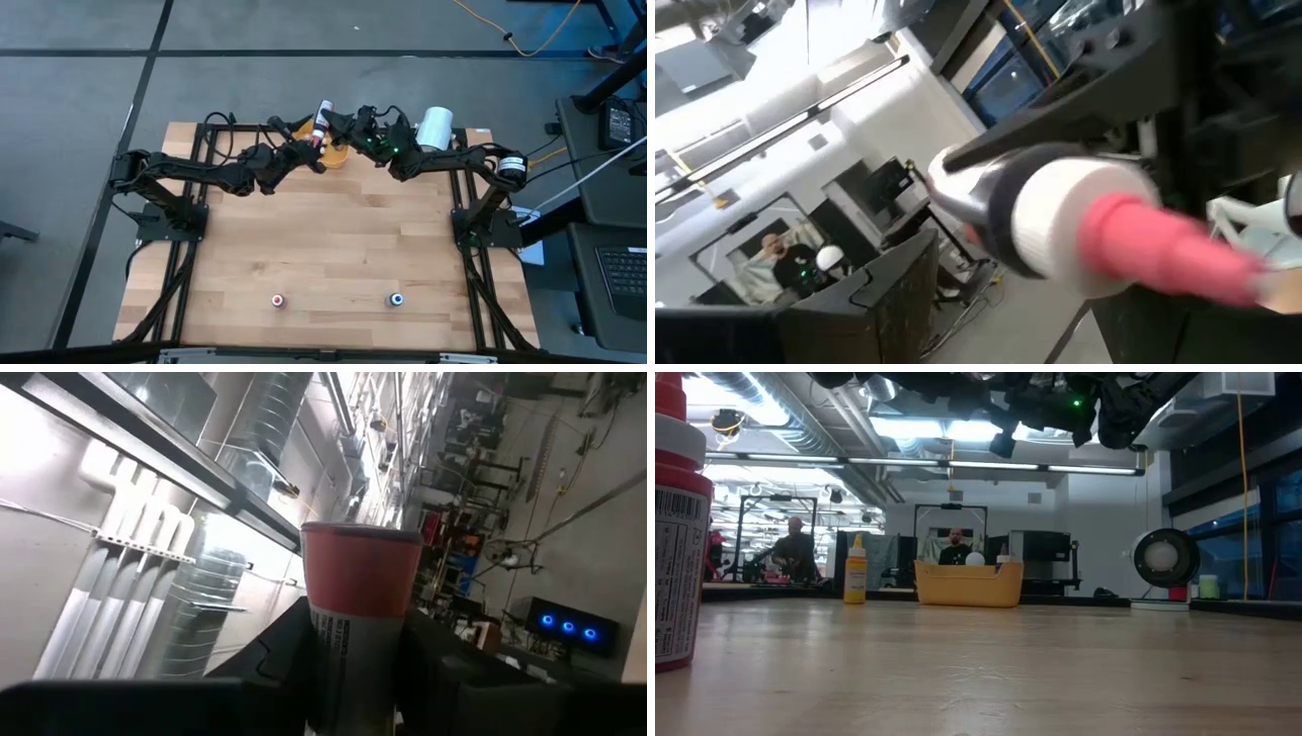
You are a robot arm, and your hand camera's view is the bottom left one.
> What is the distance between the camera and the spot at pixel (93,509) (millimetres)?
From the viewpoint of this photo, the spot at pixel (93,509) is 1857 mm away.
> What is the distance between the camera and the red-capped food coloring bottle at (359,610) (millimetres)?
From the viewpoint of this photo, the red-capped food coloring bottle at (359,610) is 75 mm away.
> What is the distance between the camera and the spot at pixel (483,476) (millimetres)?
From the viewpoint of this photo, the spot at pixel (483,476) is 5240 mm away.
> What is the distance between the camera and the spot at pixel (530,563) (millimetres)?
From the viewpoint of this photo, the spot at pixel (530,563) is 4042 mm away.
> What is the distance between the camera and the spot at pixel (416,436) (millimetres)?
From the viewpoint of this photo, the spot at pixel (416,436) is 5238 mm away.
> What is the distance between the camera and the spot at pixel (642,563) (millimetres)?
From the viewpoint of this photo, the spot at pixel (642,563) is 2261 mm away.
